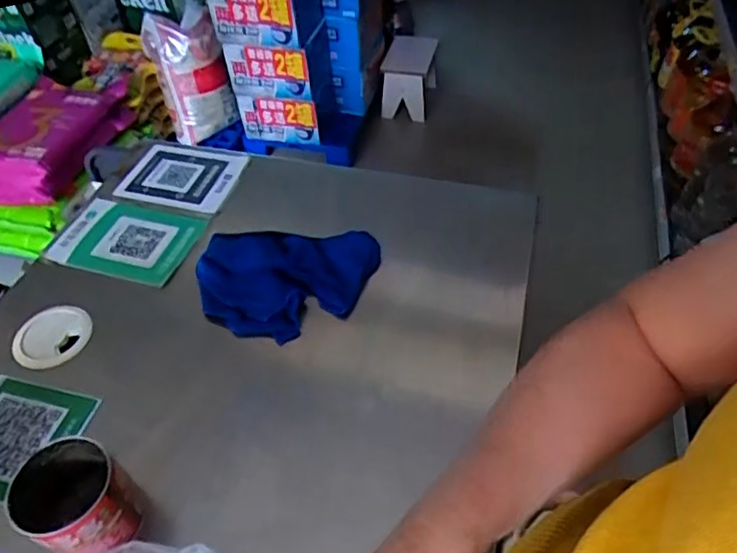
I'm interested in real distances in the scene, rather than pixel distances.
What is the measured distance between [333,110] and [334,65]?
22.2cm

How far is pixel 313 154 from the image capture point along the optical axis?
2.168 meters

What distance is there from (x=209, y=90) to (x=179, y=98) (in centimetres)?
11.3

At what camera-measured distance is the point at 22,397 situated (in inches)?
19.38

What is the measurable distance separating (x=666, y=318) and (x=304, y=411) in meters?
1.677

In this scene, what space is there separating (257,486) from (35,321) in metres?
0.286

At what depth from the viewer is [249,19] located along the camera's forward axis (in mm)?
1885

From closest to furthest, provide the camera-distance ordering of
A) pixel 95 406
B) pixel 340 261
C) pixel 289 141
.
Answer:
pixel 95 406 → pixel 340 261 → pixel 289 141

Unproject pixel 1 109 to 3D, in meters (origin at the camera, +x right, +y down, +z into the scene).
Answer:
(-1.038, -0.473, 1.618)

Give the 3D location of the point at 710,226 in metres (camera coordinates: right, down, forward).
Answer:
(0.868, -0.128, 1.449)

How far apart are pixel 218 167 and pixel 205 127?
5.281 ft

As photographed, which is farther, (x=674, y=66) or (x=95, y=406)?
(x=674, y=66)

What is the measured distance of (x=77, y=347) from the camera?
1.739ft

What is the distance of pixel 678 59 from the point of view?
76.76 inches

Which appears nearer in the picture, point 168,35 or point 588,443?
point 588,443

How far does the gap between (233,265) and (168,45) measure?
66.30 inches

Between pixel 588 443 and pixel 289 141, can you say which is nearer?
pixel 588 443

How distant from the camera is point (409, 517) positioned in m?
0.274

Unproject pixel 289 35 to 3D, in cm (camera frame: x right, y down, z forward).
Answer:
(-26.6, -80.9, 191.4)

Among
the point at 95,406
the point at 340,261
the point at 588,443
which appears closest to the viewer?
the point at 588,443

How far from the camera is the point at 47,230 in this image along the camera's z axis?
1620 mm

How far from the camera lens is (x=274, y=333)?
1.727 feet

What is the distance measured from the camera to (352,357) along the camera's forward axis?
6.718 ft
